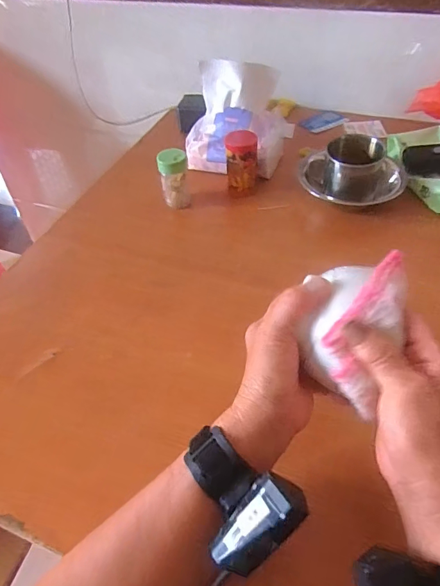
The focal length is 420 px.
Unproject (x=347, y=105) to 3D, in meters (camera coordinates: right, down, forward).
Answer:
(0.262, -0.385, 0.860)

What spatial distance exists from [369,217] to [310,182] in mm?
104

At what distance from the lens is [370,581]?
25.1 cm

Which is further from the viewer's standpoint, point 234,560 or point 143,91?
point 143,91

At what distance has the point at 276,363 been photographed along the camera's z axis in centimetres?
32.1

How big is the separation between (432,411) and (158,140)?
694 millimetres

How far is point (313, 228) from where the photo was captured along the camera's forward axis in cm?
62.7

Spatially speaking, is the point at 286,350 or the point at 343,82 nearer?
the point at 286,350

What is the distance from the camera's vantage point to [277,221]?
2.057 feet

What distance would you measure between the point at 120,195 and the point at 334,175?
13.07 inches

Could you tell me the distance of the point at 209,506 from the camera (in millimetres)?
296

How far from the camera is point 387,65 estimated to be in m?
0.785

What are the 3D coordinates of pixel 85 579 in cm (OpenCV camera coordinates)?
(-9.2, 19.5, 28.6)

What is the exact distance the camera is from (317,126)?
807 millimetres

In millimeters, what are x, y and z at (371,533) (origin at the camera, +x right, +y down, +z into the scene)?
(129, 205, 357)

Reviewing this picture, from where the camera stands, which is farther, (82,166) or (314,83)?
(82,166)

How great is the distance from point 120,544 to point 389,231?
1.728 feet

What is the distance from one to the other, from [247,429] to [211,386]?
14.6 centimetres

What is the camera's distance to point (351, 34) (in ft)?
2.592

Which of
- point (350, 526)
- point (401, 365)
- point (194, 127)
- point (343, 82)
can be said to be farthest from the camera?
point (343, 82)

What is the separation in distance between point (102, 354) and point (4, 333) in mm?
122

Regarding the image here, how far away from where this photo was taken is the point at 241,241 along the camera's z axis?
23.48 inches

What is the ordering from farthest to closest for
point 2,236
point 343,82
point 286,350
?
point 2,236
point 343,82
point 286,350
